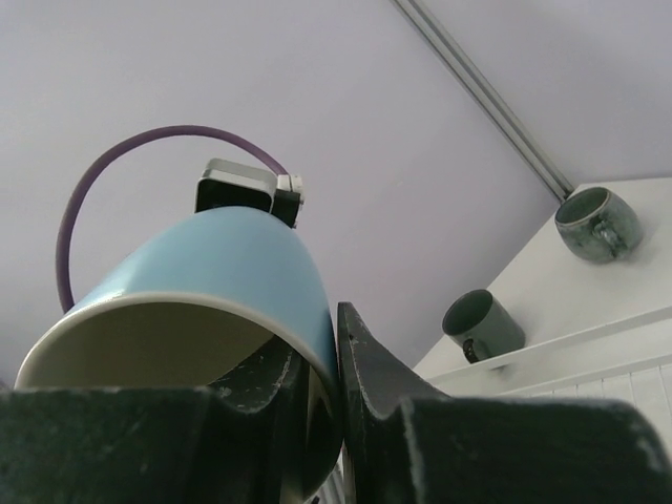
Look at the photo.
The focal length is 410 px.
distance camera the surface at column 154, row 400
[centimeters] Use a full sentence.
Looking through the camera, the surface at column 154, row 400 is about 3.4 cm away.

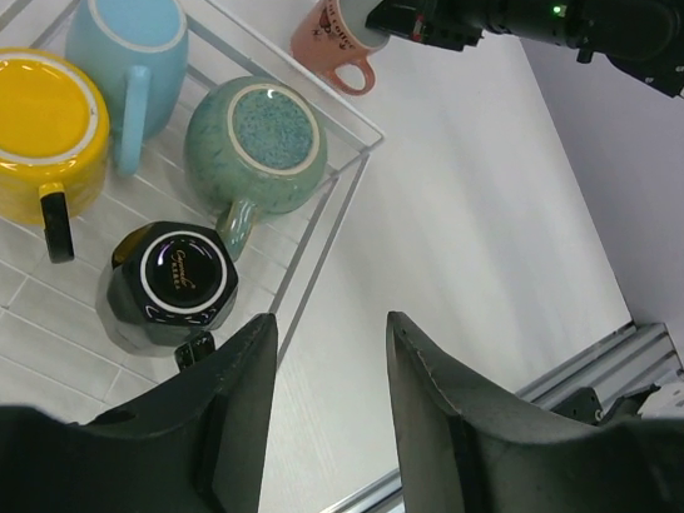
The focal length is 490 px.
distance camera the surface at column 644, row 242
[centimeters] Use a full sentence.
Looking through the camera, the surface at column 644, row 242 is about 72.9 cm away.

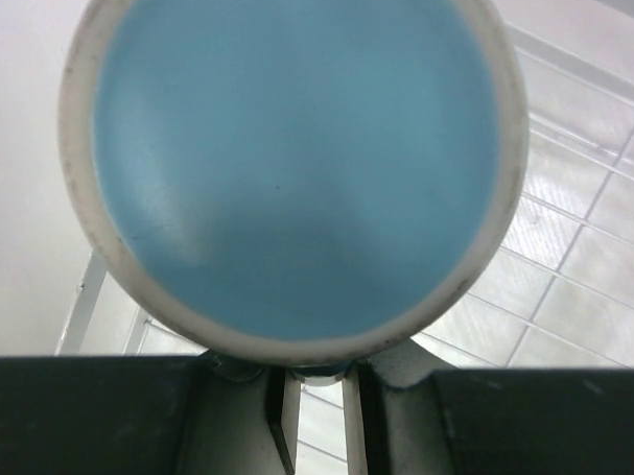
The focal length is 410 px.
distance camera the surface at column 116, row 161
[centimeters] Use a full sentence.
Looking through the camera, the surface at column 116, row 161 is about 7.1 cm away.

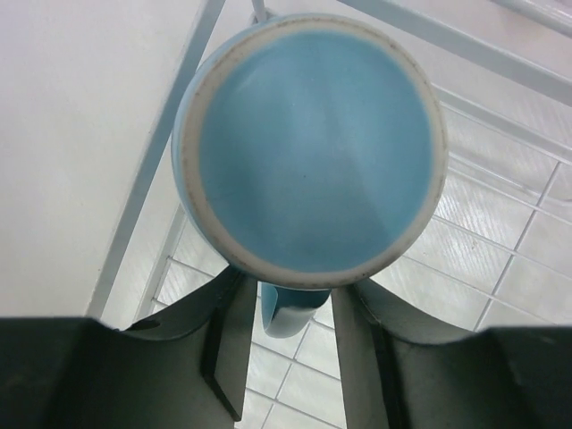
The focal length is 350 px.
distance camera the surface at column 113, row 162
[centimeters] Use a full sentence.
Looking through the camera, the surface at column 113, row 162 is about 22.7 cm away.

